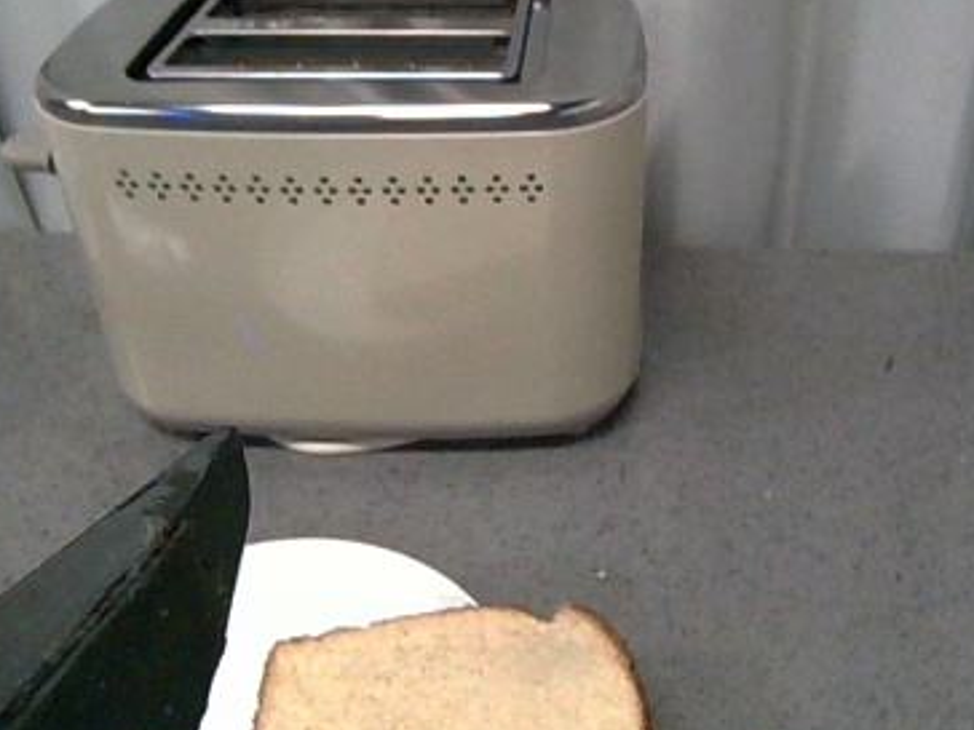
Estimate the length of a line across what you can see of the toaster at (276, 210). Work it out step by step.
True size ≈ 23.3 cm
Opposite edges: (71, 208), (641, 216)
Size in pixels = sqrt((641 - 71)^2 + (216 - 208)^2) = 570 px
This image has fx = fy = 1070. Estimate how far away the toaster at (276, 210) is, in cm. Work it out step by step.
Depth = focal length * true size / size in pixels = 1070 * 23.3 / 570 = 43.7 cm
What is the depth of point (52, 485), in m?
0.480
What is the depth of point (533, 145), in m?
0.408
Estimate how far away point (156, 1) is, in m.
0.489
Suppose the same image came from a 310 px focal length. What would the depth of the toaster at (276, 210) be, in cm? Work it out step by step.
Depth = focal length * true size / size in pixels = 310 * 23.3 / 570 = 12.7 cm
